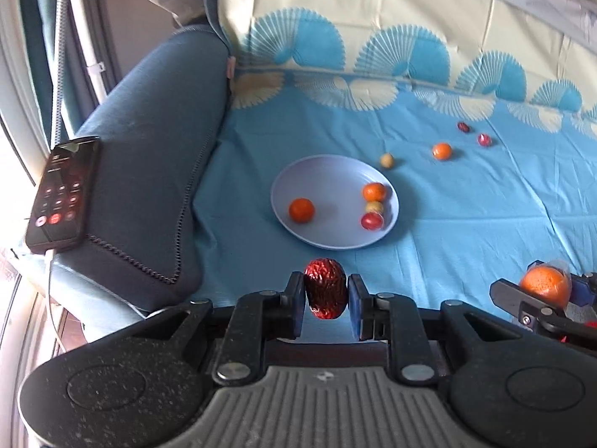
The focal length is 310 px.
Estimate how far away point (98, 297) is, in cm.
24.8
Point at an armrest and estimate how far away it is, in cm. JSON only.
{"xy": [156, 176], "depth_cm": 35.0}
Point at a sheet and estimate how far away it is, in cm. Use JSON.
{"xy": [484, 227], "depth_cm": 49.1}
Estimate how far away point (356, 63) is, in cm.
73.9
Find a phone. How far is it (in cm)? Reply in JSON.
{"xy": [63, 193], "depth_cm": 24.3}
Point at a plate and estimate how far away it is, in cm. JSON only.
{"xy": [295, 185], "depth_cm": 50.4}
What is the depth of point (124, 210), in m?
0.286
